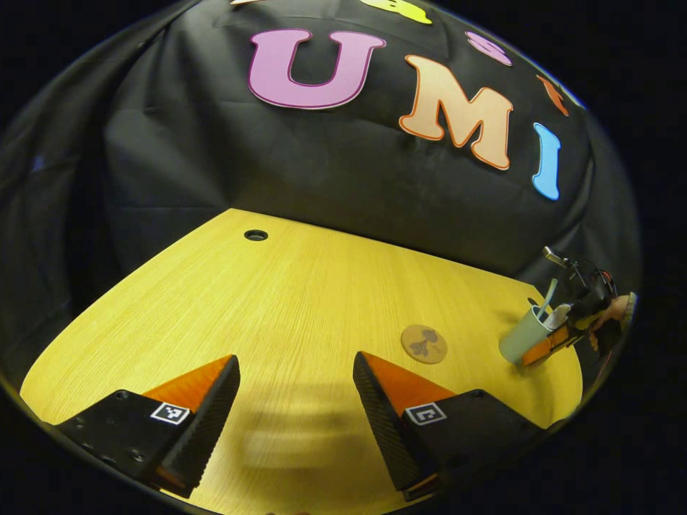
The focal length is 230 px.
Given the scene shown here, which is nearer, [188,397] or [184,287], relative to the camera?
[188,397]

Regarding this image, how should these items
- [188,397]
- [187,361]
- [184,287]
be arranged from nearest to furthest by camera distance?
[188,397]
[187,361]
[184,287]

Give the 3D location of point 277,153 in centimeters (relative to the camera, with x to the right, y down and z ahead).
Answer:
(-14.9, -28.9, 48.6)

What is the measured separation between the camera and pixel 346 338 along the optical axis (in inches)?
11.61

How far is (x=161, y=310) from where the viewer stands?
22.5 cm

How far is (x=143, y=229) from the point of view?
0.450m

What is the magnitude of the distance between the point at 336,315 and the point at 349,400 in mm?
145

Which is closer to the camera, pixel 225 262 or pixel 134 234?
pixel 225 262

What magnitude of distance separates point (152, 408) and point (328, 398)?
20.1cm

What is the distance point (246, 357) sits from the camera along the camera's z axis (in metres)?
0.218

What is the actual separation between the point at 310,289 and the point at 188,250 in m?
0.244

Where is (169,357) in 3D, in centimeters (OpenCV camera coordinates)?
(-18.5, 12.9, 17.6)

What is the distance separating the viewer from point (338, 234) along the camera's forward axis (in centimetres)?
59.5

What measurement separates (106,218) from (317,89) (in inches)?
27.36

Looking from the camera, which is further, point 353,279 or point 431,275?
point 431,275

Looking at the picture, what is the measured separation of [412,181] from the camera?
0.535 metres

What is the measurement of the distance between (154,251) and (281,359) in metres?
0.551

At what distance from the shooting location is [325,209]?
1.900 ft

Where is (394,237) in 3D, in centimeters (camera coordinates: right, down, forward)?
(14.3, -6.1, 62.4)

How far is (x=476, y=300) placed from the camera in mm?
488

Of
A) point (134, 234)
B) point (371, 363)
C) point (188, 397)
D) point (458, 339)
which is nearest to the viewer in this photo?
point (188, 397)

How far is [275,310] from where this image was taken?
29.8 cm

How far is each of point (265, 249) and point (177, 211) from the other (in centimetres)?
30.5
